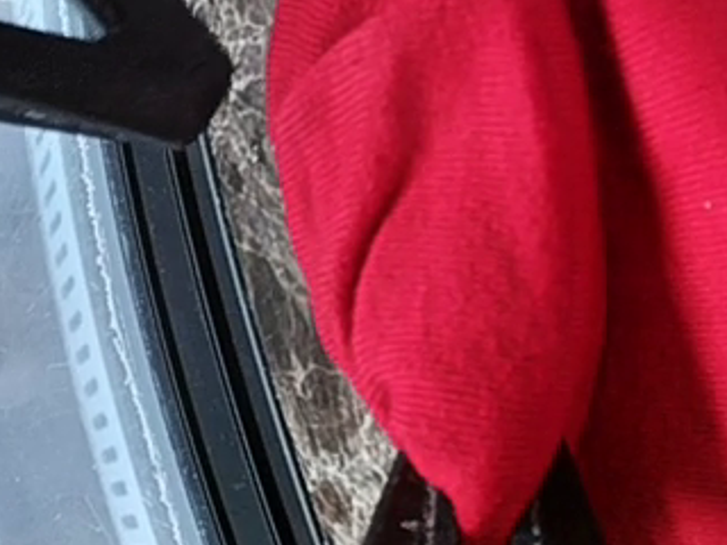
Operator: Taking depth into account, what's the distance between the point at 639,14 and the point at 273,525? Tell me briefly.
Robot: They're about 13.6 cm apart.
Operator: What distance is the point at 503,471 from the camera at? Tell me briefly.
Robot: Somewhere near 6.6 cm.
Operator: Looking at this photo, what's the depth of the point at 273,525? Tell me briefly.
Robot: Depth: 16.5 cm.
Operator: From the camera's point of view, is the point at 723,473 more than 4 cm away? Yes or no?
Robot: Yes.
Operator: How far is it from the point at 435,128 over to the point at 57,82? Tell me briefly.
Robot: I'd say 4.3 cm.
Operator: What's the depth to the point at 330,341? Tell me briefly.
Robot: Its depth is about 8.0 cm.
